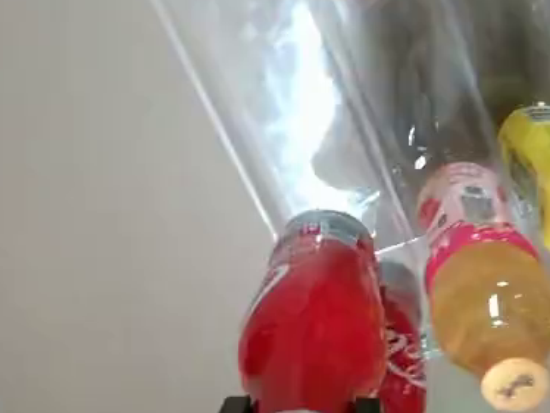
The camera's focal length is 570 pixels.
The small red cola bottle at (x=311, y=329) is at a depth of 0.168 m.
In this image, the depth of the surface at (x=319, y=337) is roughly 0.166 m.
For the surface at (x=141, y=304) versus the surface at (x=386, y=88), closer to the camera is the surface at (x=386, y=88).
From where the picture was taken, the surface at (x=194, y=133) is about 0.533 m away.
